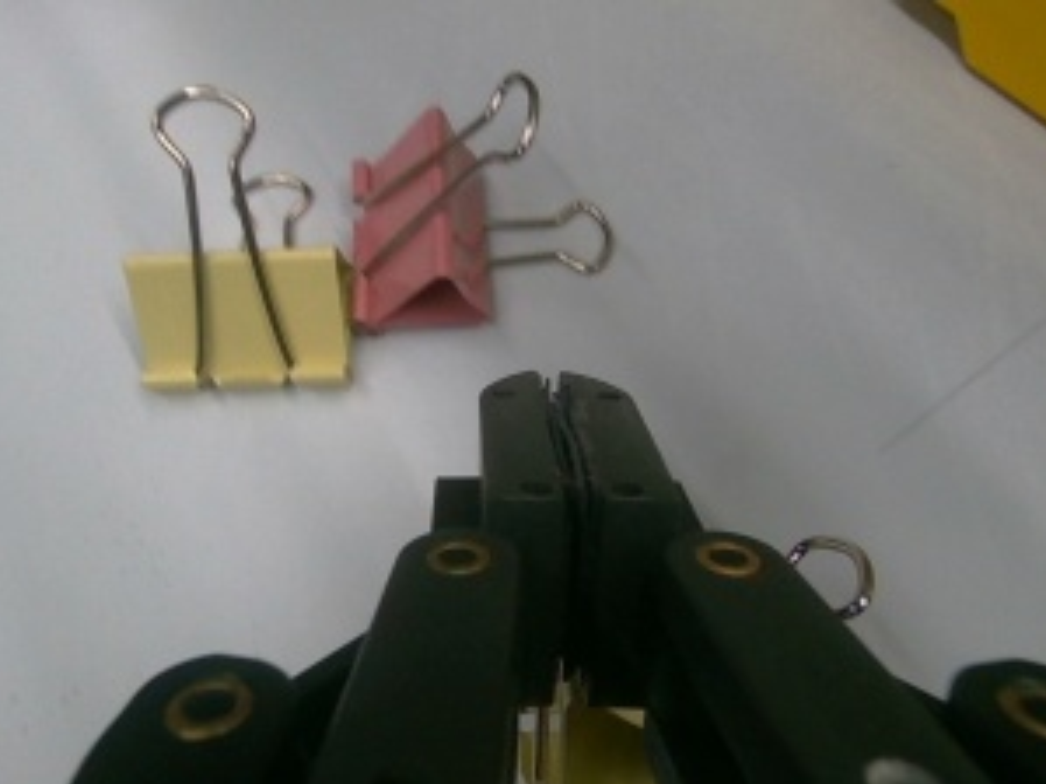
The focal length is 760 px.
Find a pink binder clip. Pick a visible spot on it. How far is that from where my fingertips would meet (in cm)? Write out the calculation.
Where the fingertips would meet: at (548, 464), depth ≈ 11.2 cm
Pink binder clip: at (421, 190), depth ≈ 15.4 cm
Ahead = object depth − fingertip depth = 15.4 − 11.2 = 4.2 cm
Right of the fingertips ≈ -2.2 cm
Down from the fingertips ≈ -5.3 cm
Straight-line distance = √(ahead² + right² + down²) = √(4.2² + (-2.2)² + (-5.3)²) = 7.1 cm
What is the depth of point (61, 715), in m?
0.134
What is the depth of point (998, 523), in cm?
14.2
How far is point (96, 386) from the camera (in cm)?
15.9
